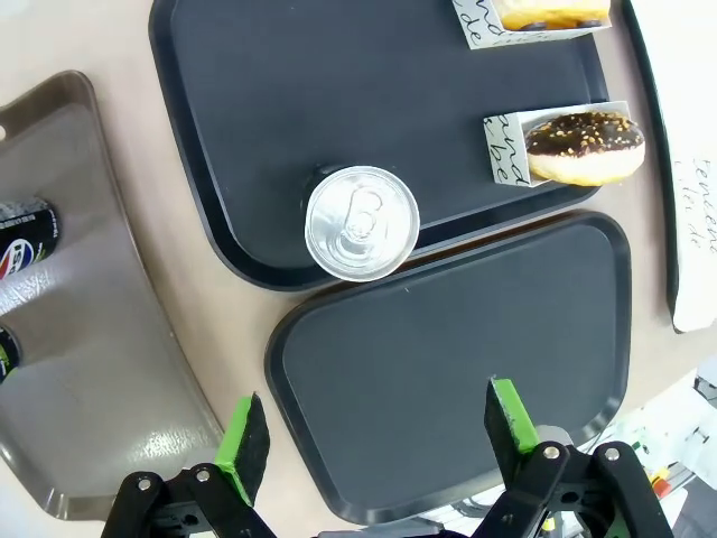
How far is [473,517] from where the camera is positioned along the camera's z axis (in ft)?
1.962

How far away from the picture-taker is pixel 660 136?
29.1cm

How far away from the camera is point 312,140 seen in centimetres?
27.0

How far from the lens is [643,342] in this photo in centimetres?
37.5

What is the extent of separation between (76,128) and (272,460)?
325mm

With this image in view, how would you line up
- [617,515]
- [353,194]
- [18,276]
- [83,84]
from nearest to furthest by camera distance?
[617,515] → [353,194] → [83,84] → [18,276]

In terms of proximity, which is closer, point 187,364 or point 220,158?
point 220,158

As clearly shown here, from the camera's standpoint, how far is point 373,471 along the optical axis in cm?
35.8

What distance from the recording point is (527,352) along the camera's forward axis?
345mm

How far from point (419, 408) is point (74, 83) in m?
0.384

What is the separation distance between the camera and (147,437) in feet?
1.039

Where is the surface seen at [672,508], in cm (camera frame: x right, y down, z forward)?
(85.8, 63.9, 72.2)

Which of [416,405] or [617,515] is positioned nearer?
[617,515]

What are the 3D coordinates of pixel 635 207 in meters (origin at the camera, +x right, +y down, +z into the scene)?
(0.269, -0.064, 0.326)

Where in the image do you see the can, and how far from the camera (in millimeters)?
(363,221), 175 millimeters

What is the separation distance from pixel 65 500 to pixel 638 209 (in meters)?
0.691

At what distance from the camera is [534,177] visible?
0.248 meters

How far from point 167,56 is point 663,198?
0.463 meters
